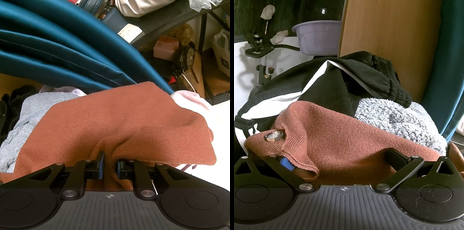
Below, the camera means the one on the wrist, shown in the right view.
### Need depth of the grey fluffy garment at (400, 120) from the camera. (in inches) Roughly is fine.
Roughly 7 in from the viewpoint.

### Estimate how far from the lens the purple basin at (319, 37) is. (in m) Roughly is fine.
Roughly 0.56 m from the viewpoint.

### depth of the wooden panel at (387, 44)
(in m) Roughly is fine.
0.32 m, roughly.

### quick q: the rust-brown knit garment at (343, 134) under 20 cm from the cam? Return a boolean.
true

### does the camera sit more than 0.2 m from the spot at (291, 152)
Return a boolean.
false

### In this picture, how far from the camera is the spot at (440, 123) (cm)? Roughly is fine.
It's roughly 30 cm from the lens.

